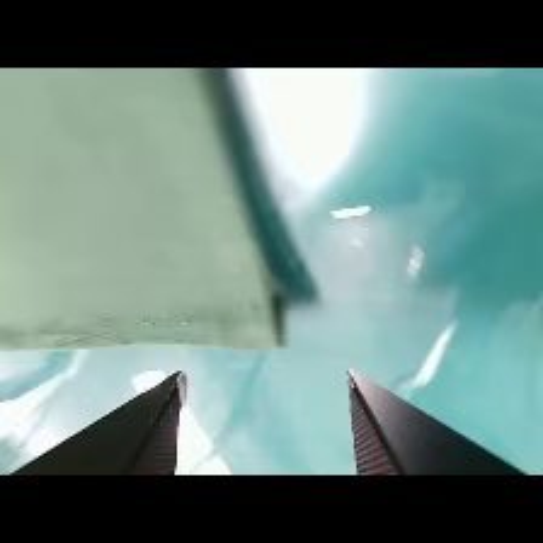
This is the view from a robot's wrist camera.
Q: how far away is the spot at pixel (x=413, y=413) from the camera in this shot
Tell me briefly.
A: Looks like 133mm.
Q: Tell me the distance between the spot at pixel (x=437, y=425) and the spot at pixel (x=139, y=410). Tell me briefly.
A: Somewhere around 70mm.
Q: What is the depth value of the spot at pixel (x=444, y=454)? Tell me briefly.
A: 111mm.
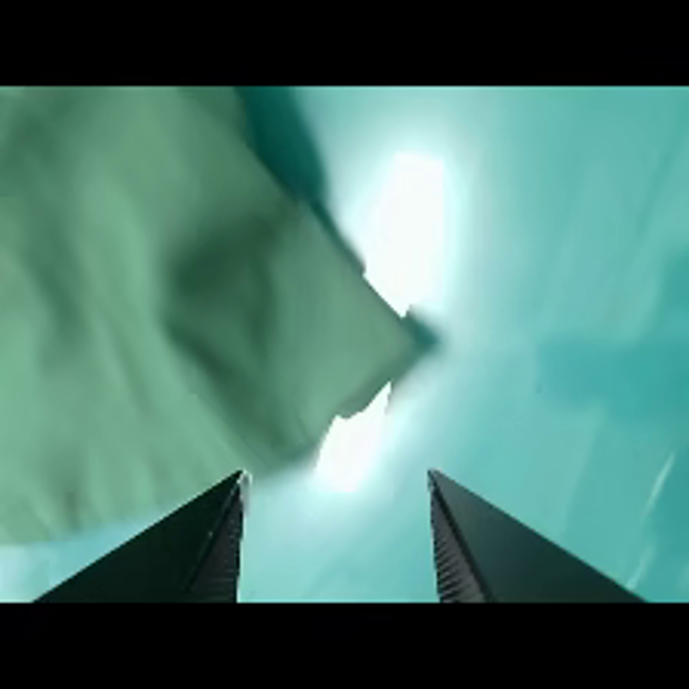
Q: how far away is the spot at pixel (x=232, y=521) from the camera in this shot
Tell me briefly.
A: Looks like 151mm.
Q: Tell me the distance between the spot at pixel (x=441, y=573) and the spot at pixel (x=610, y=585). Tell me briefly.
A: Somewhere around 50mm.
Q: What is the depth value of the spot at pixel (x=438, y=558)? Tell me briefly.
A: 156mm.
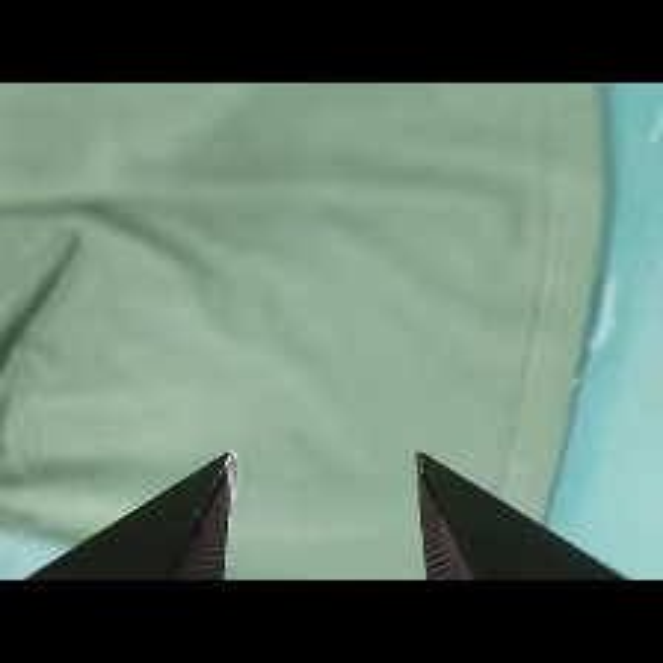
Q: how far away is the spot at pixel (x=288, y=211) from the camera in this shot
Tell me briefly.
A: Looks like 331mm.
Q: Tell me the distance between the spot at pixel (x=306, y=273) and the spot at pixel (x=102, y=543). Tell me briefly.
A: Somewhere around 236mm.
Q: What is the depth value of the spot at pixel (x=649, y=297)? Tell me briefly.
A: 297mm.
